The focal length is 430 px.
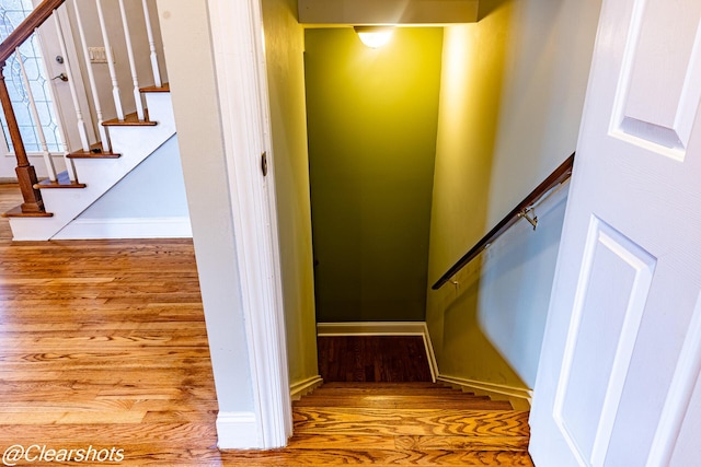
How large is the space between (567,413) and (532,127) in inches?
38.7

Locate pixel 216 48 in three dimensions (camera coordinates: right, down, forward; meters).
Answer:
(-0.31, -0.42, 0.98)

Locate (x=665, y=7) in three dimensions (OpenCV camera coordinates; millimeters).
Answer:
(540, -388, 733)

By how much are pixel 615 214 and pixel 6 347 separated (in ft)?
7.79

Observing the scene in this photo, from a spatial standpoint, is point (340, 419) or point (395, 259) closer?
point (340, 419)

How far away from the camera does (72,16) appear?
3338 millimetres

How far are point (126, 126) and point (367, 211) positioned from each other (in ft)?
6.36

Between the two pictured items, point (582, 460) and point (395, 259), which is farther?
point (395, 259)

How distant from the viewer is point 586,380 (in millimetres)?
1021

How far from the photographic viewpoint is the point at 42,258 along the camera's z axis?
2750 mm

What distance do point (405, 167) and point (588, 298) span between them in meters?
2.69

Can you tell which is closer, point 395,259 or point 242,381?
point 242,381

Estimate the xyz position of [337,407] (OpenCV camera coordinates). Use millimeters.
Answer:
(-49, 678, 1665)

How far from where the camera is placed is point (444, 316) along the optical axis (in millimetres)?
3166

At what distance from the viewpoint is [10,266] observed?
2.64 meters

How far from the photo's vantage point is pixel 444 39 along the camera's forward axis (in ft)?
10.5

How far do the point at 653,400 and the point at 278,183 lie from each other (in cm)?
121

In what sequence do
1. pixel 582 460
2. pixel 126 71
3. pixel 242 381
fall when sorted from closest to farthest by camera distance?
pixel 582 460, pixel 242 381, pixel 126 71

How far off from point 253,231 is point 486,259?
4.75ft

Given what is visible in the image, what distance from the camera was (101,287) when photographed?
2422mm

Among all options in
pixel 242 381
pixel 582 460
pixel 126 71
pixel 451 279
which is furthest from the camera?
pixel 126 71

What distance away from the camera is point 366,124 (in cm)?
346

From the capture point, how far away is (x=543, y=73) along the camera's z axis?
149 cm
